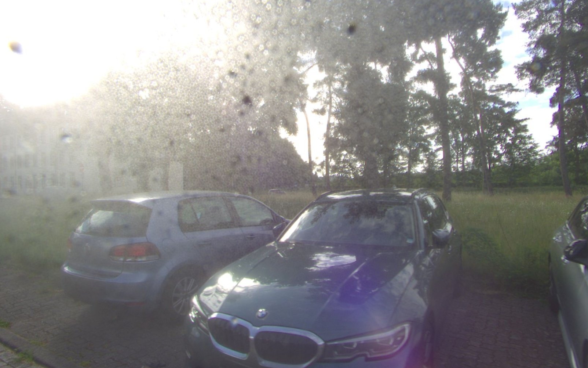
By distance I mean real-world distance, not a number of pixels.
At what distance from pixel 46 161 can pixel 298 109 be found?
214ft

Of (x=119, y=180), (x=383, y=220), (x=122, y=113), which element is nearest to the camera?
(x=383, y=220)

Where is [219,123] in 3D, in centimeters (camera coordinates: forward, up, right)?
(2197, 357, -457)

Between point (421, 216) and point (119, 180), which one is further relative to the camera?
point (119, 180)

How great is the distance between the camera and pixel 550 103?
43212 mm

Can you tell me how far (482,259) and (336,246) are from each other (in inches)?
88.6

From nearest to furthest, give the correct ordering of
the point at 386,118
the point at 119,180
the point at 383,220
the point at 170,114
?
1. the point at 383,220
2. the point at 386,118
3. the point at 170,114
4. the point at 119,180

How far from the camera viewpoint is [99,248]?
3827 mm

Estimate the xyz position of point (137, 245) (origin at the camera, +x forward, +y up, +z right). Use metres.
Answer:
(3.81, -0.63, -1.67)

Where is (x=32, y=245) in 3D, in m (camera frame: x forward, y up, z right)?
(6.82, -1.13, -5.03)

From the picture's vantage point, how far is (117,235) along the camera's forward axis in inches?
152

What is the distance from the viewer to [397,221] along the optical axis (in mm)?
4282

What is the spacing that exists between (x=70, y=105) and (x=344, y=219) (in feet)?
66.4

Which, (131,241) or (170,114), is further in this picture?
(170,114)

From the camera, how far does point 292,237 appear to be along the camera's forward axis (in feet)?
12.8

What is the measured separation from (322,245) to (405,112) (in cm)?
564

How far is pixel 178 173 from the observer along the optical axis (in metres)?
64.3

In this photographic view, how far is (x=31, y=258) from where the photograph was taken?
655 centimetres

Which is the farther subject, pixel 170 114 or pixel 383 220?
pixel 170 114

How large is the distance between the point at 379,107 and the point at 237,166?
1903 cm

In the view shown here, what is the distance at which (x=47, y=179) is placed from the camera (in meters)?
58.8

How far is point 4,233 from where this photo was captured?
7.91 meters

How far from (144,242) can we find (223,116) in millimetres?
19734
